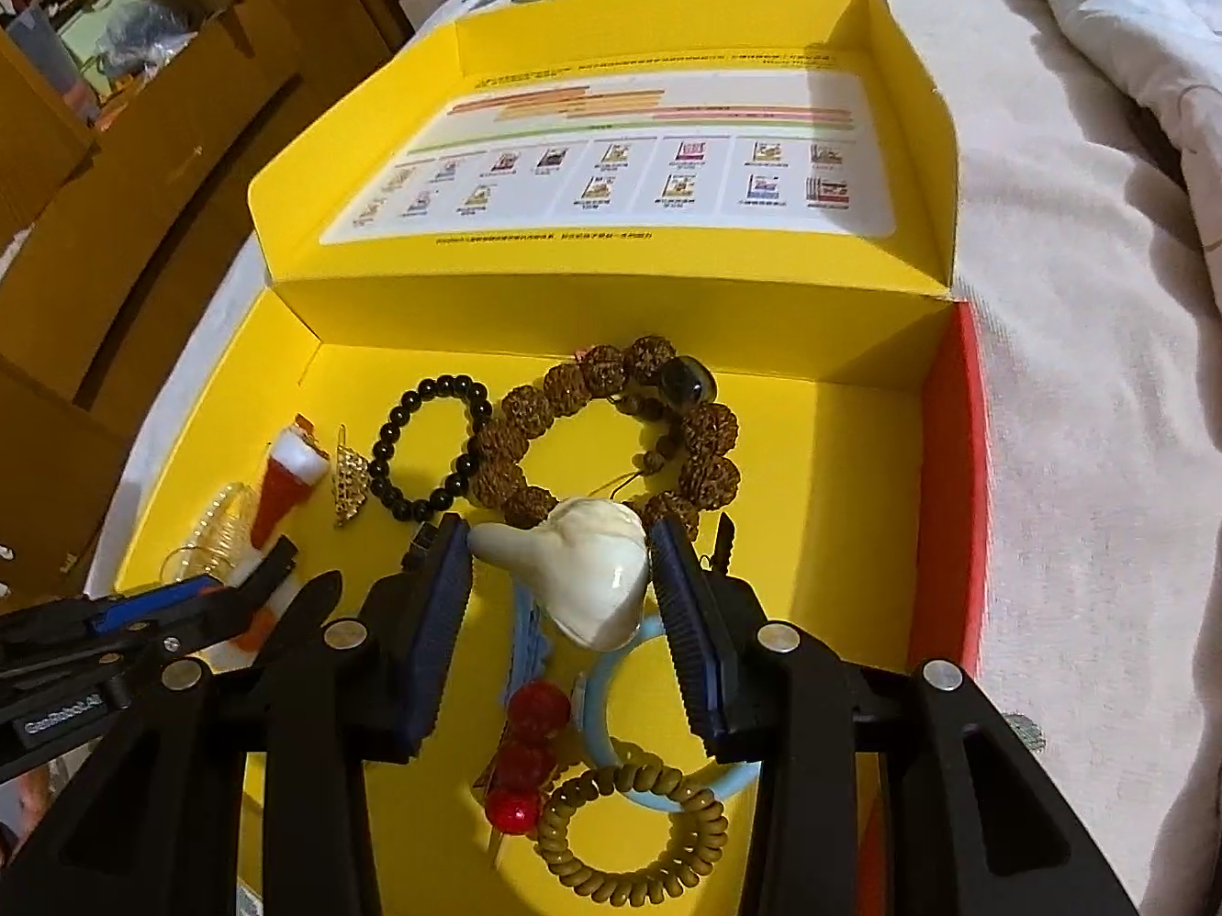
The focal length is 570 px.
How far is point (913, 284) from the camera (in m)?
0.160
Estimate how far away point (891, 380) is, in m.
0.192
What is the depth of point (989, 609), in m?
0.142
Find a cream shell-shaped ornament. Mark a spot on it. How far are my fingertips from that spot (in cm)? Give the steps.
Where the fingertips would meet: at (565, 545), depth ≈ 12.9 cm
Cream shell-shaped ornament: at (582, 563), depth ≈ 11.2 cm
Forward = object depth - fingertip depth = 11.2 - 12.9 = -1.7 cm
Right of the fingertips ≈ 0.3 cm
Down from the fingertips ≈ -0.1 cm
Total distance = sqrt(forward^2 + right^2 + down^2) = sqrt((-1.7)^2 + 0.3^2 + (-0.1)^2) = 1.7 cm
